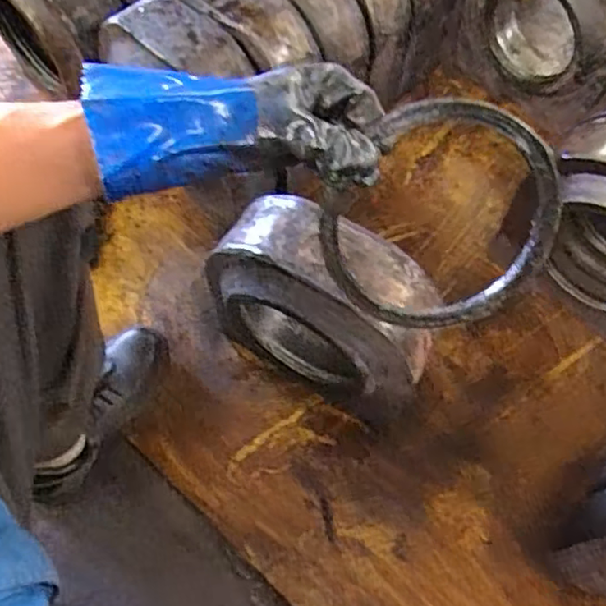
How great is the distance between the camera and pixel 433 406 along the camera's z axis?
0.90m

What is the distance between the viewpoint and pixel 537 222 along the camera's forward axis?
0.54 m

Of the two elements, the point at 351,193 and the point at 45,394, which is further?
the point at 351,193

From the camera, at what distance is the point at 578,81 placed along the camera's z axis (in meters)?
1.03

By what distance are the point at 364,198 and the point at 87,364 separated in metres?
0.57

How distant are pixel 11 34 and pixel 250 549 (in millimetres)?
875

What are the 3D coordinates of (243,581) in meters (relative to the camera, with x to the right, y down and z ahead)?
(-0.077, 0.359, 0.795)

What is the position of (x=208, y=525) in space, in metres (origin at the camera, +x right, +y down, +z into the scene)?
(-0.126, 0.297, 0.822)

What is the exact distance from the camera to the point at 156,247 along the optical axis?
101.5 centimetres

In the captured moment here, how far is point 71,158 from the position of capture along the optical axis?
1.461ft

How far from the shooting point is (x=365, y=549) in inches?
31.80

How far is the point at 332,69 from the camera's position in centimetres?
47.1

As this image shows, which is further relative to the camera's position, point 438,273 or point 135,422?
point 438,273

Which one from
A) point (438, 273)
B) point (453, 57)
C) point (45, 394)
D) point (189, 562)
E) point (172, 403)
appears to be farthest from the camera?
point (453, 57)

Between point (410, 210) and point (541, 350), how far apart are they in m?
0.32

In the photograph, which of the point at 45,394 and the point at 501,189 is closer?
the point at 45,394

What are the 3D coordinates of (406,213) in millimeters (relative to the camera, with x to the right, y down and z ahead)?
(178, -155, 1064)

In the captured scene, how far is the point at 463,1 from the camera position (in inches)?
43.19

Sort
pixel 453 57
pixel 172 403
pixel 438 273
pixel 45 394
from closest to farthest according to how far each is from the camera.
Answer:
pixel 45 394 < pixel 172 403 < pixel 438 273 < pixel 453 57

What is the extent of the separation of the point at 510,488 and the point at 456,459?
7.9cm

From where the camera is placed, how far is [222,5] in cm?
84.0

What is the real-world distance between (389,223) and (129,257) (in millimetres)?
437

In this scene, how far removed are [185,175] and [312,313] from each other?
9.49 inches
